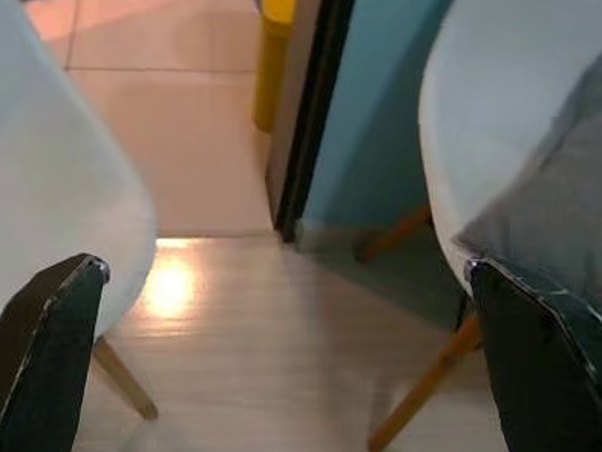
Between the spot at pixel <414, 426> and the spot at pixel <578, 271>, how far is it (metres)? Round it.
Close to 0.49 m.
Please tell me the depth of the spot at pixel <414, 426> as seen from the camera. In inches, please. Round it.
The depth is 40 in.
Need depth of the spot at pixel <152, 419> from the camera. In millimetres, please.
Its depth is about 940 mm.
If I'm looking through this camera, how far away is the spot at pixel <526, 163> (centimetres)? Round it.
The depth is 75 cm.
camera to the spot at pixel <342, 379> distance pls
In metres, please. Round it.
Looks like 1.04 m.
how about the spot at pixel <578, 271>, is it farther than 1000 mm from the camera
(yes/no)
No.
